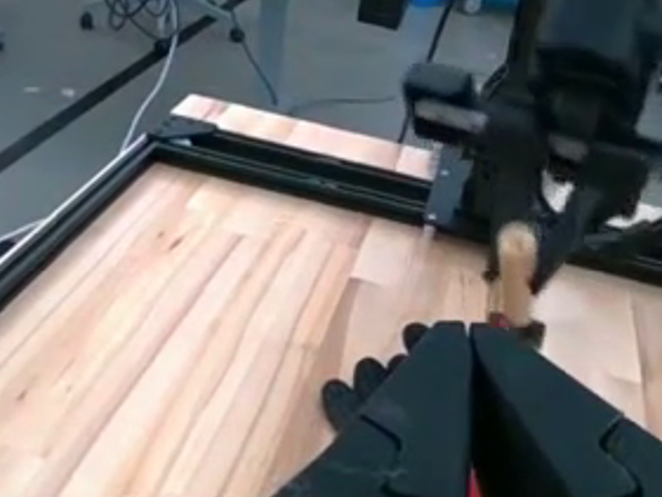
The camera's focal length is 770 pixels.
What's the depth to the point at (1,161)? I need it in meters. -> 2.465 m
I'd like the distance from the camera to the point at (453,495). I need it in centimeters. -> 6.2 cm
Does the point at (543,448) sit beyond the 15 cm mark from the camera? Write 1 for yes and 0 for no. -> 0
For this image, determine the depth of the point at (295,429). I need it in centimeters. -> 56.6 cm
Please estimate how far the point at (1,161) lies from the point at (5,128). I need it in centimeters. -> 22.4 cm
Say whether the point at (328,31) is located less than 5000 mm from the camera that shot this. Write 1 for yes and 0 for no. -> 1
